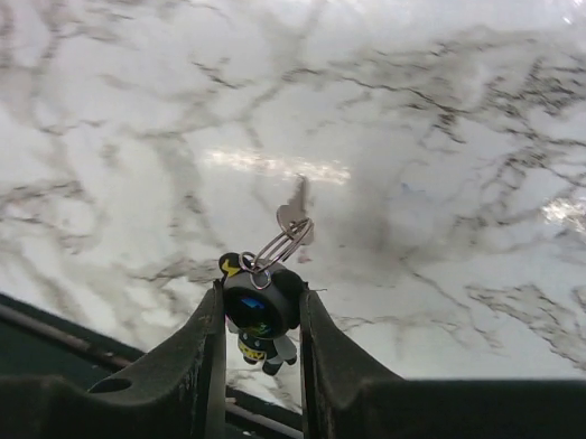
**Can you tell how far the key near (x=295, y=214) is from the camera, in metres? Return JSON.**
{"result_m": 0.221}

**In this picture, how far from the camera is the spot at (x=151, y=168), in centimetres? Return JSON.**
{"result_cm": 24.8}

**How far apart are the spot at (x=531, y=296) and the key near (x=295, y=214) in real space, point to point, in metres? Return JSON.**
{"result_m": 0.113}

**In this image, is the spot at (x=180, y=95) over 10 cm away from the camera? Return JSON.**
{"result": true}

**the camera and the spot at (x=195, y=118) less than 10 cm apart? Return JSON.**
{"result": false}

